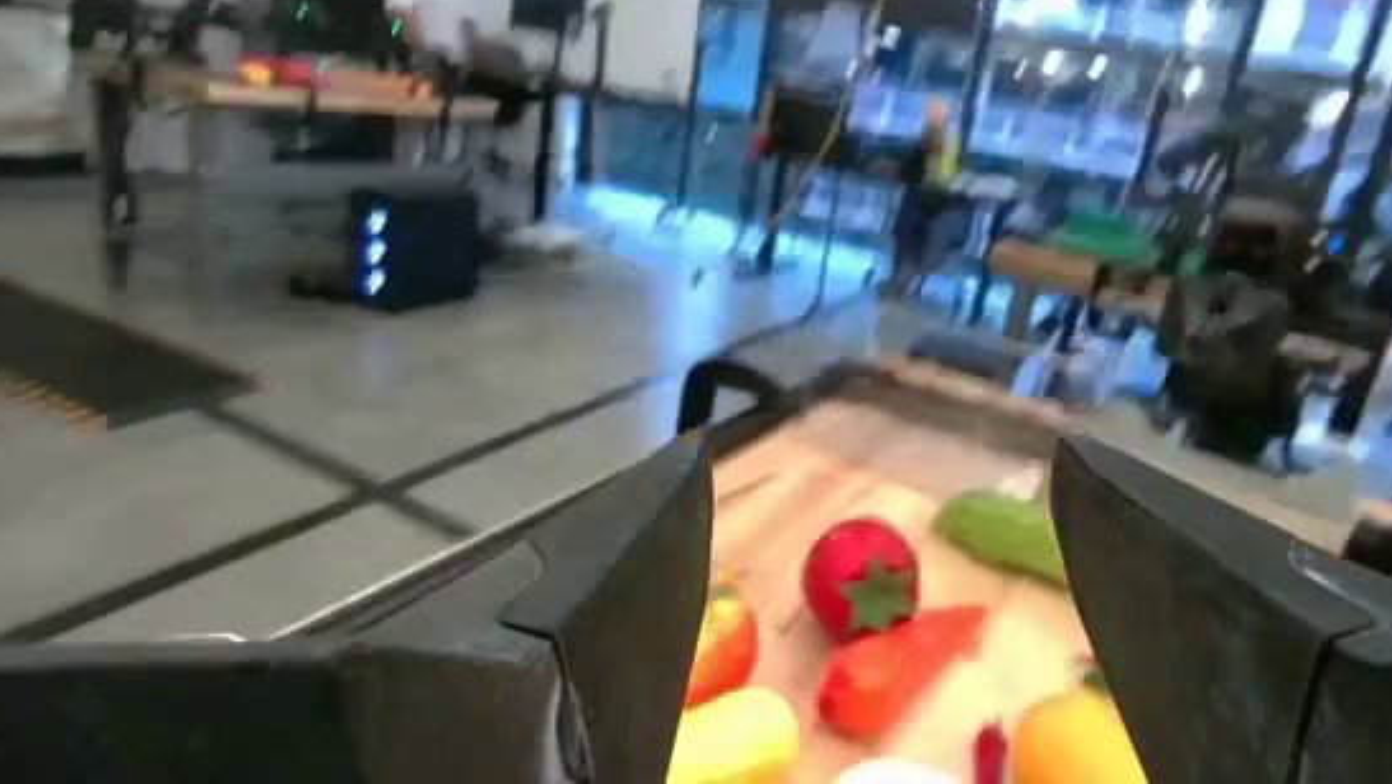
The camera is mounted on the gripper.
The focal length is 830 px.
The breadth of the red fruit at pixel column 858, row 563 is about 6.2 centimeters.
